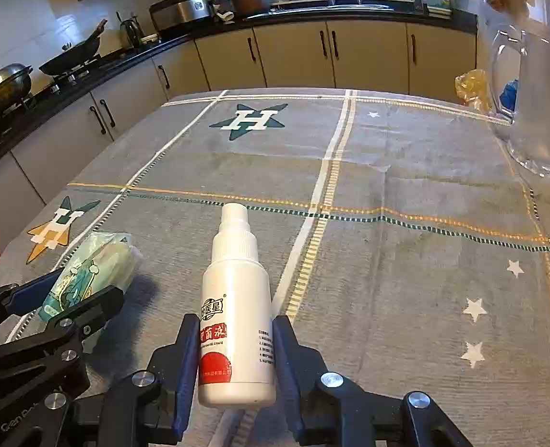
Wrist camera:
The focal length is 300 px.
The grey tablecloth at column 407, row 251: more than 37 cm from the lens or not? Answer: No.
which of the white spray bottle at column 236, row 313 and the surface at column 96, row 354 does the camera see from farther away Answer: The surface at column 96, row 354.
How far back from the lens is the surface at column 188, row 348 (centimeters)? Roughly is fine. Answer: Approx. 9 cm.
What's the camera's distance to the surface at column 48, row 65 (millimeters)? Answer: Approx. 883 mm.
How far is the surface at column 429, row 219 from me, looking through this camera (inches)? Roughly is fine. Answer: Approx. 8 in.
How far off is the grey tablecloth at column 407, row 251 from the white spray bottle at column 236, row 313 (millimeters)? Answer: Approx. 135 mm.
